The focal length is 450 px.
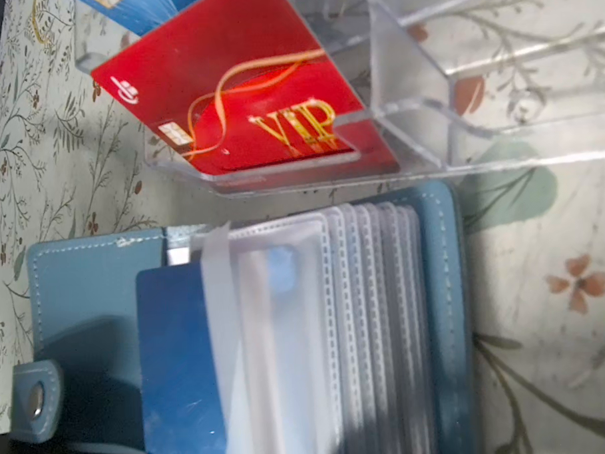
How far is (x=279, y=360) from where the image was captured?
0.10 meters

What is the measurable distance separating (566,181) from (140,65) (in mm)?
111

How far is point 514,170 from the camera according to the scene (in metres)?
0.09

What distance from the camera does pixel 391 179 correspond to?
120 mm

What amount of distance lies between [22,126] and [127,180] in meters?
0.22

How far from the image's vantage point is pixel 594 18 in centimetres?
8.3

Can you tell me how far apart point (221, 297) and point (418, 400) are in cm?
5.1

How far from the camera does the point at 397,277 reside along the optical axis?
0.09 metres

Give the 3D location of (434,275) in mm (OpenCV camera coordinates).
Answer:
(30, 10, 97)

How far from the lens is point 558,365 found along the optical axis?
0.08 meters

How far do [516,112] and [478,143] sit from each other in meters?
0.01

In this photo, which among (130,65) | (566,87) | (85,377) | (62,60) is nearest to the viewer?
(566,87)

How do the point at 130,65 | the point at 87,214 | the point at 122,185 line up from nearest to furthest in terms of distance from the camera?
the point at 130,65 < the point at 122,185 < the point at 87,214

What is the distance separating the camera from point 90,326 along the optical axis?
0.16 meters

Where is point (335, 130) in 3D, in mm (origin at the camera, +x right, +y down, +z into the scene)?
(9, -22, 110)

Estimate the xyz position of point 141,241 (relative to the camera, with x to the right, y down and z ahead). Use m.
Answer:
(-0.048, 0.004, 0.149)

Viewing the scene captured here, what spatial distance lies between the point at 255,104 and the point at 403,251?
0.177 feet

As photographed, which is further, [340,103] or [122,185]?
[122,185]

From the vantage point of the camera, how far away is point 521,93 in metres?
0.09

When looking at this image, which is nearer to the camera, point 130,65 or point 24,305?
point 130,65

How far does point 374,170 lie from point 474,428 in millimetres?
65

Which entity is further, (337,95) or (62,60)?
(62,60)

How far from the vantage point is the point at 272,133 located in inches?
5.03
